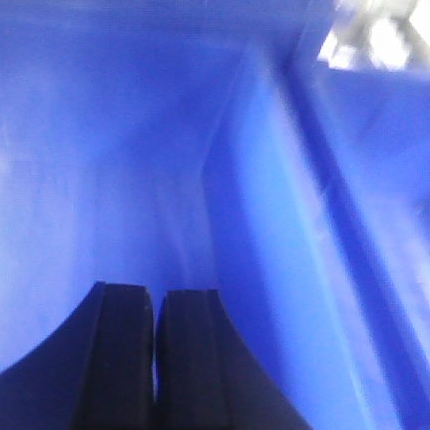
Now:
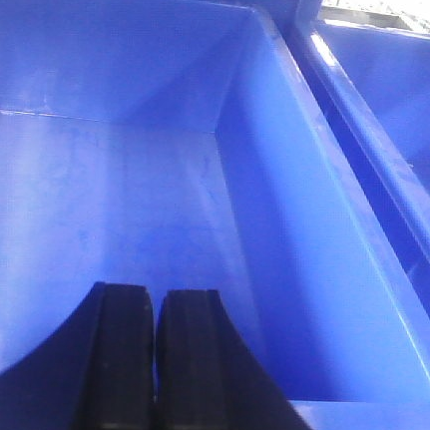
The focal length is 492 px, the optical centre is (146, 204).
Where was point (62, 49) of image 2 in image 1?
[25, 88]
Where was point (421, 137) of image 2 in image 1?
[429, 181]
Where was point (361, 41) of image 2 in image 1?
[371, 85]
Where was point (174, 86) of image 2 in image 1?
[156, 126]
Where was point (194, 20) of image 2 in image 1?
[179, 57]
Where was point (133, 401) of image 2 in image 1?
on the gripper
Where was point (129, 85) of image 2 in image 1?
[104, 125]
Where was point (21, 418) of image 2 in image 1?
on the gripper
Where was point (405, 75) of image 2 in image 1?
[417, 119]
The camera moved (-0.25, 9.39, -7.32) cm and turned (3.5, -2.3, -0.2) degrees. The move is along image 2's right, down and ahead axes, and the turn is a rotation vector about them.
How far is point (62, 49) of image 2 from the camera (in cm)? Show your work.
Match in image 1: (25, 88)
Lens distortion: small
With the camera's turn undone = (25, 88) rotated by (-3.5, 2.3, 0.2) degrees = (47, 120)
Parallax in y = 120 - 49 = 71 px
Pixels from centre = 120 - 204 = -84 px
Depth = (focal length × move down - pixels from centre × move ahead) / parallax = (492 × 9.39 - (-84) × (-7.32)) / 71 = (4619.88 - 614.88) / 71 = 4005 / 71 = 56.4 cm
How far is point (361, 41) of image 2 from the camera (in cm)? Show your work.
Match in image 1: (371, 85)
Lens distortion: small
With the camera's turn undone = (371, 85) rotated by (-3.5, 2.3, 0.2) degrees = (393, 115)
Parallax in y = 115 - 41 = 74 px
Pixels from centre = 115 - 204 = -89 px
Depth = (focal length × move down - pixels from centre × move ahead) / parallax = (492 × 9.39 - (-89) × (-7.32)) / 74 = (4619.88 - 651.48) / 74 = 3968.4 / 74 = 53.6 cm
